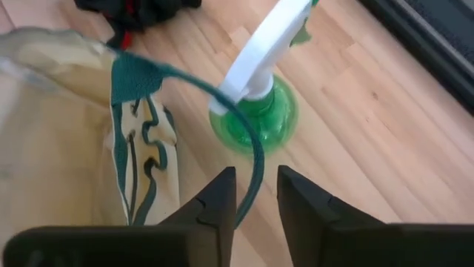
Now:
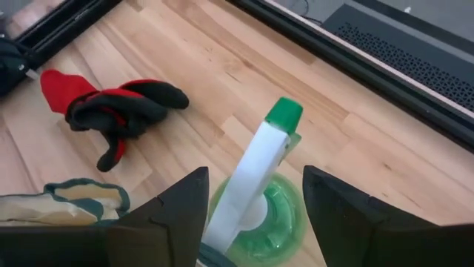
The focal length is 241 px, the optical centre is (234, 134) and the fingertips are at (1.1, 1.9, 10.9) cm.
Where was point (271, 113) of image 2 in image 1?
out of view
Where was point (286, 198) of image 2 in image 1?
[285, 102]
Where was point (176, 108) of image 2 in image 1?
[187, 6]
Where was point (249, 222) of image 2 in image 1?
[255, 90]
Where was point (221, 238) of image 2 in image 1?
[233, 88]
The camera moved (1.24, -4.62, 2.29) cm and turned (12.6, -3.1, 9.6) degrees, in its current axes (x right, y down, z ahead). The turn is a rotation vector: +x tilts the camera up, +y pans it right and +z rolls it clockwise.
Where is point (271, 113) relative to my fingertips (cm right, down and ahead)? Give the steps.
In image 1: out of view, so can't triangulate
Estimated depth ≈ 11.4 cm
Right of the camera = (x − centre x) × depth / focal length = (271 − 234) × 11.4 / 241 = 1.8 cm
Down from the camera = (y − centre y) × depth / focal length = (113 − 134) × 11.4 / 241 = -1.0 cm
From the fingertips = (right, down, depth) − fingertips = (1.8, -1.0, 11.4) − (1.1, 1.9, 10.9) = (0.7, -2.9, 0.5) cm
Is that point where the fingertips would close? no
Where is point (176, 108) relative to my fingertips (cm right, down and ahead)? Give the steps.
In image 1: (187, 6)
Lens distortion: small
Without the rotation = (187, 6) rotated by (-12.6, 3.1, -9.6) degrees = (189, 76)
Parallax in y = 76 − 108 = -32 px
Pixels from centre = 76 − 134 = -58 px
Depth = (focal length × move down − pixels from centre × move ahead) / parallax = (241 × (-4.62) − (-58) × 2.29) / (-32) = (-1113.42 − (-132.82)) / (-32) = -980.6 / (-32) = 30.6 cm
Right of the camera = (x − centre x) × depth / focal length = (176 − 234) × 30.6 / 241 = -7.4 cm
Down from the camera = (y − centre y) × depth / focal length = (108 − 134) × 30.6 / 241 = -3.3 cm
From the fingertips = (right, down, depth) − fingertips = (-7.4, -3.3, 30.6) − (1.1, 1.9, 10.9) = (-8.5, -5.2, 19.7) cm
Is that point where the fingertips would close? no
